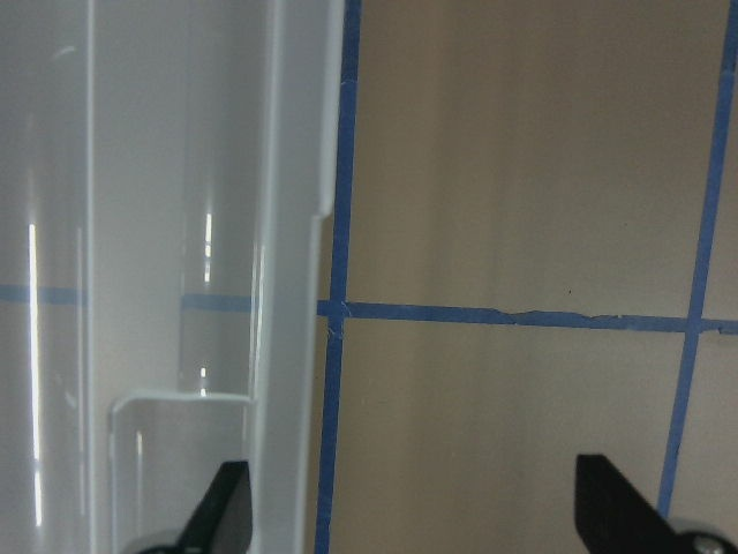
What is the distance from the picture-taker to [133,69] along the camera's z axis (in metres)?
0.303

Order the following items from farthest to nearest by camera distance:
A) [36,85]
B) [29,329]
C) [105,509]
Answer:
[105,509]
[29,329]
[36,85]

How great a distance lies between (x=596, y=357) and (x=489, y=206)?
0.126 m

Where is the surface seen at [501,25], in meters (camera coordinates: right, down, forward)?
(0.074, -0.147, 0.316)

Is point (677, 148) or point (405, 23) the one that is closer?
point (405, 23)

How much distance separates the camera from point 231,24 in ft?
0.996

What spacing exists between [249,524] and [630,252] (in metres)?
0.294

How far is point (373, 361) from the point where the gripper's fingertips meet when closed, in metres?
0.184

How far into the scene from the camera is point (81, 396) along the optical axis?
331 mm

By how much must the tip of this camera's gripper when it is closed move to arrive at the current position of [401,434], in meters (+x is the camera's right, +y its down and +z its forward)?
(0.006, 0.047, 0.193)

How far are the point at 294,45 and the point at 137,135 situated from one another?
0.105m

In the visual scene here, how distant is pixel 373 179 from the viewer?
0.324 meters

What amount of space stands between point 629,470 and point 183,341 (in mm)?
313

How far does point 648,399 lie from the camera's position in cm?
36.3

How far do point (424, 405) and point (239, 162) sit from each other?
19.3 centimetres

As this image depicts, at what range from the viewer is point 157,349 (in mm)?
330

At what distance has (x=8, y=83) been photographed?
0.298m

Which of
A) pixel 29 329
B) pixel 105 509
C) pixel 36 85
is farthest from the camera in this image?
pixel 105 509

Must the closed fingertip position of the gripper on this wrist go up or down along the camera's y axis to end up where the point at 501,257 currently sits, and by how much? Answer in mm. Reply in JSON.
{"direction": "up", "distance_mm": 70}

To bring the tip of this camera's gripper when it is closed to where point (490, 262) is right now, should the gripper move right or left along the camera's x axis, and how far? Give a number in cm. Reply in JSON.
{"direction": "right", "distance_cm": 6.2}

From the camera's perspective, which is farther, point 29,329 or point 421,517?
point 421,517

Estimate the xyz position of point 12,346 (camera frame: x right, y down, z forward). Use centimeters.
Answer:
(-22.1, 4.5, 32.2)

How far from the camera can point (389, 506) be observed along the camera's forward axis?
360mm

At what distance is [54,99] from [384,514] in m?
0.328

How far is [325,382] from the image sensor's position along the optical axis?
0.343 meters

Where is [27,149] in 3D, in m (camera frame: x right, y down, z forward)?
(-0.201, -0.071, 0.305)
